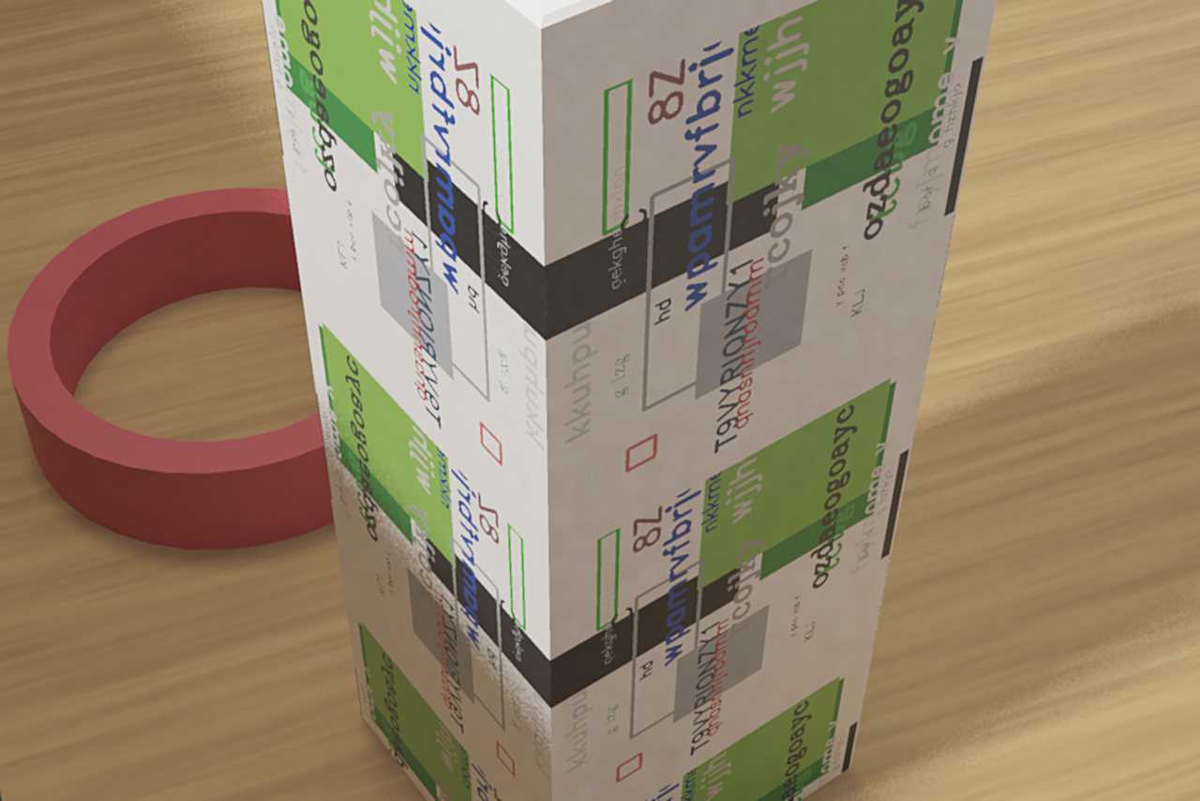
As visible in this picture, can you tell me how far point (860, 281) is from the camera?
9.76 inches

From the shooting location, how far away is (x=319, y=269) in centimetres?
26.7

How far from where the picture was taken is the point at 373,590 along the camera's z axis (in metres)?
0.313

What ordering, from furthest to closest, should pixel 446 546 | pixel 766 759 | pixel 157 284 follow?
1. pixel 157 284
2. pixel 766 759
3. pixel 446 546

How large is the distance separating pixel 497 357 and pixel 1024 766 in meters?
0.173

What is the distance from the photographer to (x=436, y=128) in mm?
213

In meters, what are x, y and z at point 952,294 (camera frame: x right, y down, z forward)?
(0.087, -0.026, 0.448)

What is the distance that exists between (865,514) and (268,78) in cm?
28.1

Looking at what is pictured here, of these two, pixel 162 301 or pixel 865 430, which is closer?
pixel 865 430

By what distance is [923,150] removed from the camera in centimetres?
23.8

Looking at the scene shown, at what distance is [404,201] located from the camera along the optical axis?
230mm

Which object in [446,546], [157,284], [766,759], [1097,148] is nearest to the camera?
[446,546]

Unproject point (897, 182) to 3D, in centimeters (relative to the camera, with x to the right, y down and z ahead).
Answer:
(3.9, -2.9, 23.9)

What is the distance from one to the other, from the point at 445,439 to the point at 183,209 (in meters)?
0.199

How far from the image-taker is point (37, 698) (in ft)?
1.177

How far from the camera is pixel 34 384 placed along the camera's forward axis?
0.388 m

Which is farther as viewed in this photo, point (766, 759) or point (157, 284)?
point (157, 284)

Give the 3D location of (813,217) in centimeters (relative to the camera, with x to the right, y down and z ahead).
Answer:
(2.7, -2.3, 23.2)

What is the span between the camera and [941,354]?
0.432m

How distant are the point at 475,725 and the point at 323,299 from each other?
3.01 inches

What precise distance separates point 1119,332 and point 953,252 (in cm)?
4.7

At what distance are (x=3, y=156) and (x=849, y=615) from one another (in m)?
0.286

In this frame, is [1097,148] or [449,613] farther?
[1097,148]
